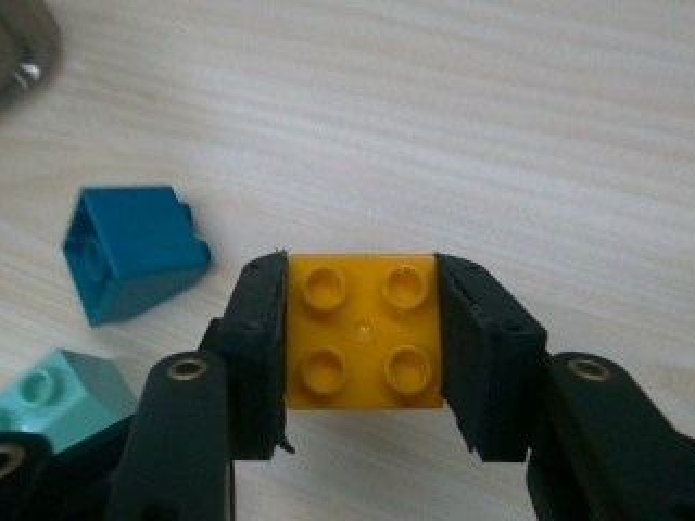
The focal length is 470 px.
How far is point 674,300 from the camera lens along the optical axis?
151 millimetres

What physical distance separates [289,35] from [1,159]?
0.12 metres

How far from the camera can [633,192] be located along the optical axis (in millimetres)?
163

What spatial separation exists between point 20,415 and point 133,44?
0.484 ft

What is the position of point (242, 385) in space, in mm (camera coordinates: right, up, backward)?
(-17, -20, -73)

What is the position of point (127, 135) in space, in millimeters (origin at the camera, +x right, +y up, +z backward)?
(-84, 47, -173)

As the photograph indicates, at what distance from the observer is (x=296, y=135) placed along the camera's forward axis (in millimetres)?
172

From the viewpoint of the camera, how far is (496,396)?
76 mm

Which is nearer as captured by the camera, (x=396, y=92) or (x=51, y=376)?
(x=51, y=376)

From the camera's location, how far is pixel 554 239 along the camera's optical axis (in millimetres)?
158

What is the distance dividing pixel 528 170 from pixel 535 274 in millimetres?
37

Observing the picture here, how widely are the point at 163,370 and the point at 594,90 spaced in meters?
0.18

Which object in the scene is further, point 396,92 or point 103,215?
point 396,92

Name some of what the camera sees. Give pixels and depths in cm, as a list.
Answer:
- table (563,131): 17.1 cm
- pale teal brick (48,396): 11.2 cm
- dark blue brick (131,252): 13.0 cm
- yellow brick (361,331): 9.6 cm

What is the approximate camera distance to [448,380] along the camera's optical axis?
92 millimetres

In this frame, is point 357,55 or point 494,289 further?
point 357,55

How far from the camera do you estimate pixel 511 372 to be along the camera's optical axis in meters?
0.07

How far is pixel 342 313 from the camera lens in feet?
0.32
